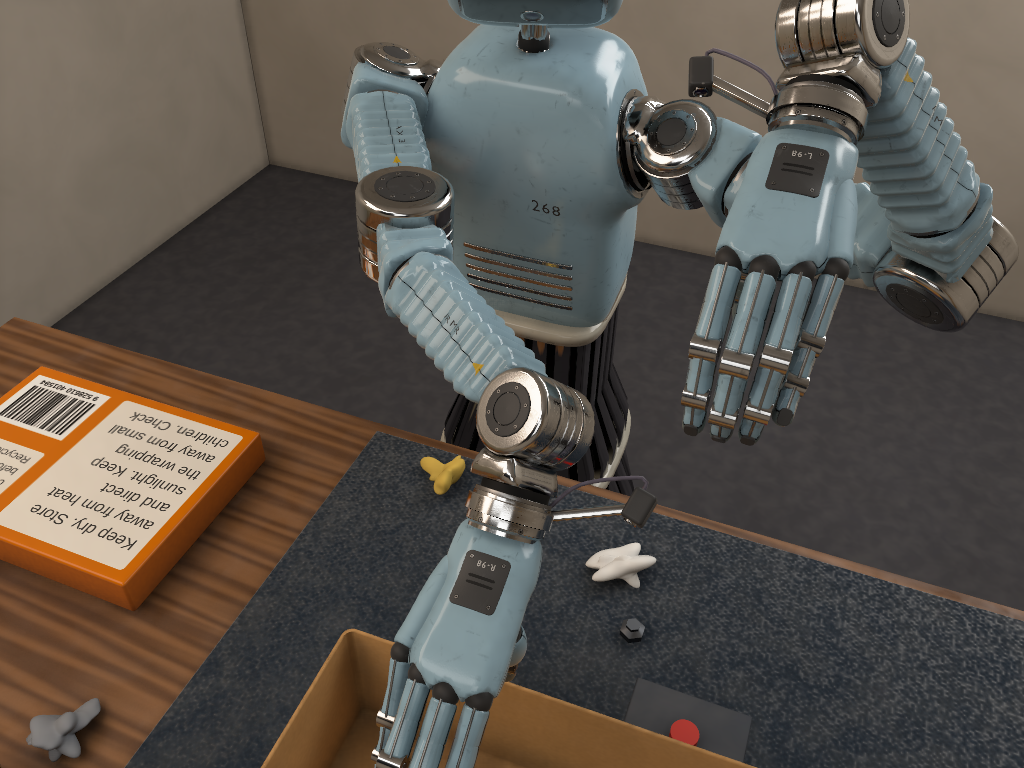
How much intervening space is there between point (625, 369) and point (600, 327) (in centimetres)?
126.8

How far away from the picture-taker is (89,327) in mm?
2573

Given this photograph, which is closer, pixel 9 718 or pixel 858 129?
pixel 858 129

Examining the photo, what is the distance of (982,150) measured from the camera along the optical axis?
2.410m

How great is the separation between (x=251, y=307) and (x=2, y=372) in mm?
1384

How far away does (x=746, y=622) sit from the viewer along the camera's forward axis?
3.197 ft

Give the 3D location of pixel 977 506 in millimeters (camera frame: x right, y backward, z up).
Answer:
(1102, -2085, -290)

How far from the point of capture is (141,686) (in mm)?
912

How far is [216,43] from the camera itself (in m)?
2.933

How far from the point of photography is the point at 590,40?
39.25 inches

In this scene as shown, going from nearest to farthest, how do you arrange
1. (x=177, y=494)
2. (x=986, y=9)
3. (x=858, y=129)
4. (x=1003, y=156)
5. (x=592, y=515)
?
1. (x=858, y=129)
2. (x=592, y=515)
3. (x=177, y=494)
4. (x=986, y=9)
5. (x=1003, y=156)

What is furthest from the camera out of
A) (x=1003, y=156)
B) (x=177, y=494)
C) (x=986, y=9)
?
(x=1003, y=156)

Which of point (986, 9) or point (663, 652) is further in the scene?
point (986, 9)

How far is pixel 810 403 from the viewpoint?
2.360 metres

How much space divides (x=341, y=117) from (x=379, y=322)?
945 millimetres

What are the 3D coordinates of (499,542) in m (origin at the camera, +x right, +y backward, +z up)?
(-0.009, -0.630, -0.113)

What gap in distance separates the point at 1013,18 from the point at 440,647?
233.3cm

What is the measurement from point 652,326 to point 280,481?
1.670 metres

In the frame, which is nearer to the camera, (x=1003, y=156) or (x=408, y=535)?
(x=408, y=535)

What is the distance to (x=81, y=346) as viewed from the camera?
1.343m

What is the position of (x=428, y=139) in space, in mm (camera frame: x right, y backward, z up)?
(-99, -1043, 289)

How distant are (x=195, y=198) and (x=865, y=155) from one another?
9.039 ft

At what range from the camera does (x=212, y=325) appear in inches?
101.92
